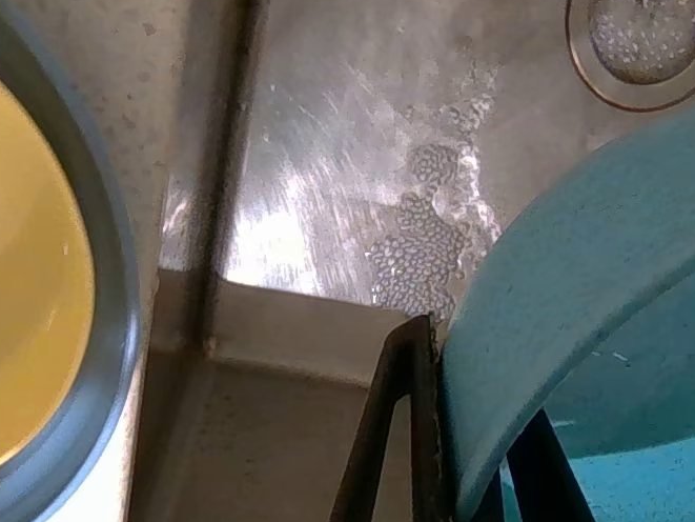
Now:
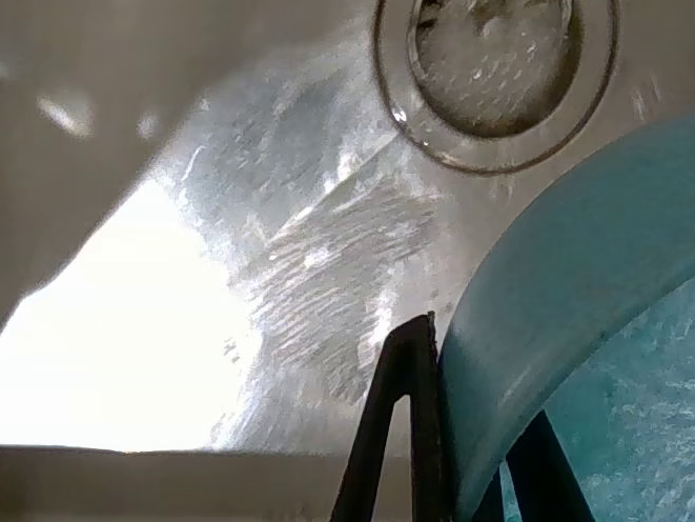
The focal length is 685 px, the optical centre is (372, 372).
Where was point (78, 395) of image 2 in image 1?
[306, 253]
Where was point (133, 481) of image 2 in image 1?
[332, 330]
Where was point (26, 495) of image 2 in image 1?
[253, 330]
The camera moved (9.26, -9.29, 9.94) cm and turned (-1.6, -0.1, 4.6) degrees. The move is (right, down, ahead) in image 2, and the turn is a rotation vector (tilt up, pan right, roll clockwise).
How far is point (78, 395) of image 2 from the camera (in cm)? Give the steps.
Same point in image 1: (306, 253)
Lens distortion: small
With the camera's turn undone = (306, 253) rotated by (1.6, 0.1, -4.6) degrees = (297, 239)
Disparity in x = 297 − 78 = 219 px
Pixels from centre = 297 − 372 = -75 px
Depth = (focal length × move right − pixels from centre × move ahead) / disparity = (685 × 9.26 − (-75) × 9.94) / 219 = (6343.1 − (-745.5)) / 219 = 7088.6 / 219 = 32.4 cm
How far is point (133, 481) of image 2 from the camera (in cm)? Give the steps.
Same point in image 1: (332, 330)
Lens distortion: small
With the camera's turn undone = (332, 330) rotated by (1.6, 0.1, -4.6) degrees = (329, 314)
Disparity in x = 329 − 133 = 196 px
Pixels from centre = 329 − 372 = -43 px
Depth = (focal length × move right − pixels from centre × move ahead) / disparity = (685 × 9.26 − (-43) × 9.94) / 196 = (6343.1 − (-427.42)) / 196 = 6770.52 / 196 = 34.5 cm
